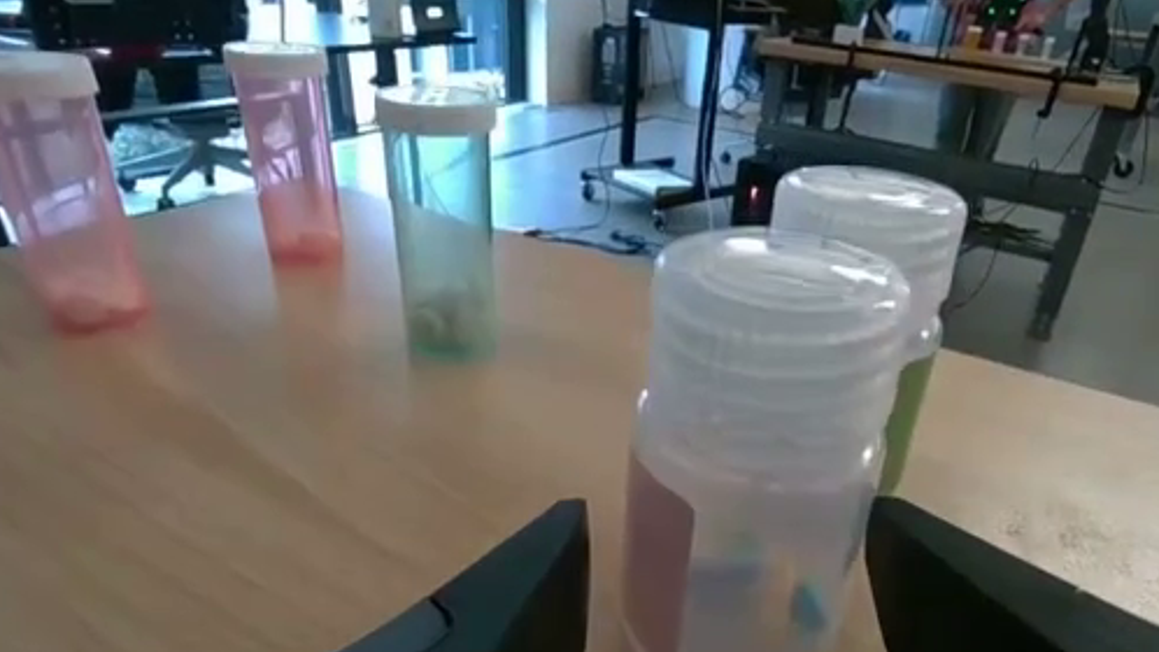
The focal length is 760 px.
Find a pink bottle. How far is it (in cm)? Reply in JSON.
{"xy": [26, 91], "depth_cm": 16.1}
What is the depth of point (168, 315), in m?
0.195
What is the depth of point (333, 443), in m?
0.151
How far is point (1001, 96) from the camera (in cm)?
256.0
